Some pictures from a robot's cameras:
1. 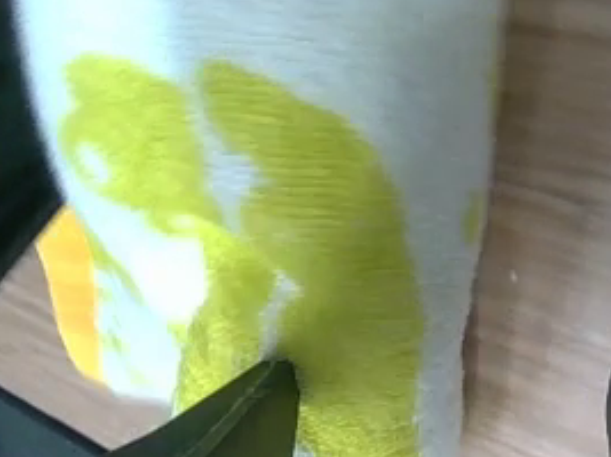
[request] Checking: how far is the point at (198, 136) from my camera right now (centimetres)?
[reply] 13 centimetres
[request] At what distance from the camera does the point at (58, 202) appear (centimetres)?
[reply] 18 centimetres
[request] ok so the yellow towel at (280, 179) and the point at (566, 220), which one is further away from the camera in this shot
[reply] the point at (566, 220)
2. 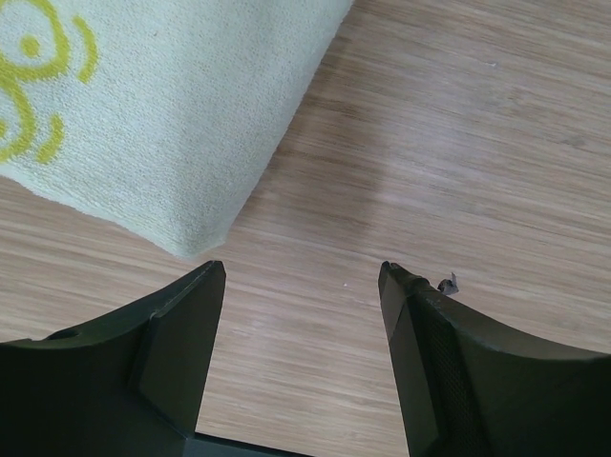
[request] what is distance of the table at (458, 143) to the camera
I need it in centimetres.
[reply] 16 centimetres
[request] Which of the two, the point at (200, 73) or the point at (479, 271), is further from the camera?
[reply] the point at (479, 271)
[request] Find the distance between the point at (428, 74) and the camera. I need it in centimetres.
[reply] 15 centimetres
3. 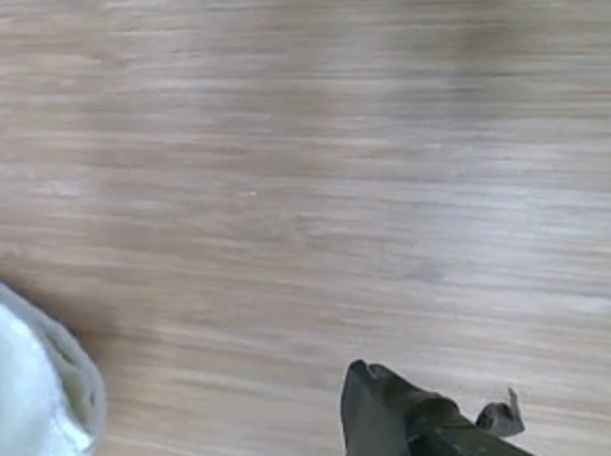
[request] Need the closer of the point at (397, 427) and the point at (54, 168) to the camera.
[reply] the point at (397, 427)
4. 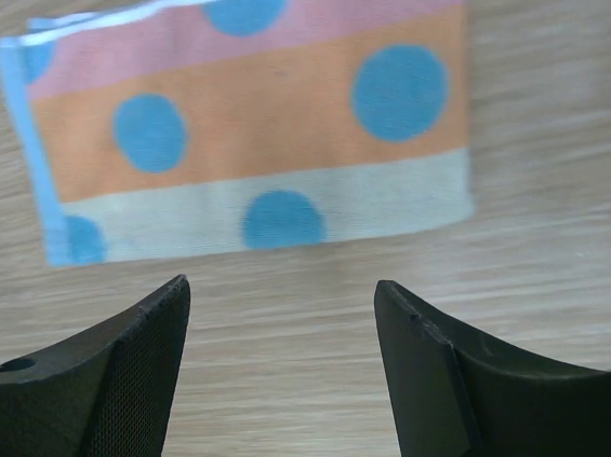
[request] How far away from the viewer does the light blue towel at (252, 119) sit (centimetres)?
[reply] 24 centimetres
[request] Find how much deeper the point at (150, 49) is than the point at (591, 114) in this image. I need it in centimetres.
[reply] 4 centimetres
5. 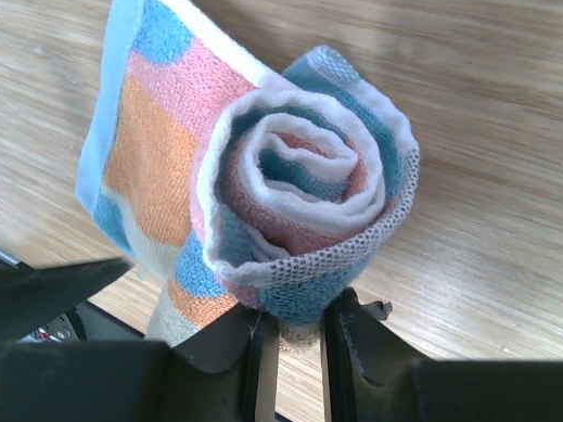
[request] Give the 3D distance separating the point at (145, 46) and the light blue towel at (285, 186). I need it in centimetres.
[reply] 7 centimetres
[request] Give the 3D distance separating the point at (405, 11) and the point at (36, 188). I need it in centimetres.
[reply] 26 centimetres
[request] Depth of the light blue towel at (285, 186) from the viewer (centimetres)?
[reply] 11 centimetres
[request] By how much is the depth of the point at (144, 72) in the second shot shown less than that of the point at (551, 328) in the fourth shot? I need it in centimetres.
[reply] 9 centimetres
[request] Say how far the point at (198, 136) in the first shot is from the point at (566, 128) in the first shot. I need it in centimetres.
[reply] 6 centimetres
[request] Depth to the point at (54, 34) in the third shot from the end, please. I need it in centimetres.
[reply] 23 centimetres
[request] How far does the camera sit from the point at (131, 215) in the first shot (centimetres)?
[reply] 14 centimetres
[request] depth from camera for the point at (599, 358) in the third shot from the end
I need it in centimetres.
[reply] 23 centimetres
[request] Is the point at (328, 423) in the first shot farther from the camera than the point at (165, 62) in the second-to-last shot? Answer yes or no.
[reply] no
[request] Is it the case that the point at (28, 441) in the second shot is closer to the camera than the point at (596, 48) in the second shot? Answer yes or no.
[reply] yes
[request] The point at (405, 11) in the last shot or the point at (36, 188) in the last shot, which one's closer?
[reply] the point at (405, 11) in the last shot
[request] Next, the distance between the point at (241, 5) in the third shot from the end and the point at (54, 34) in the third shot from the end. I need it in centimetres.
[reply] 6 centimetres
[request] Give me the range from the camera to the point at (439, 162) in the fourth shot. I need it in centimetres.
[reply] 23 centimetres
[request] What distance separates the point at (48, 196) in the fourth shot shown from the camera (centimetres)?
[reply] 28 centimetres
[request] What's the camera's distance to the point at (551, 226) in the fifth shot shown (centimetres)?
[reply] 11 centimetres
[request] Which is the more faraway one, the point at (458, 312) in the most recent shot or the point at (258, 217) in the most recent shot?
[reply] the point at (458, 312) in the most recent shot
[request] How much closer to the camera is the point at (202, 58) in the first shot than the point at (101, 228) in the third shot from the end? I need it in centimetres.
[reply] 13 centimetres
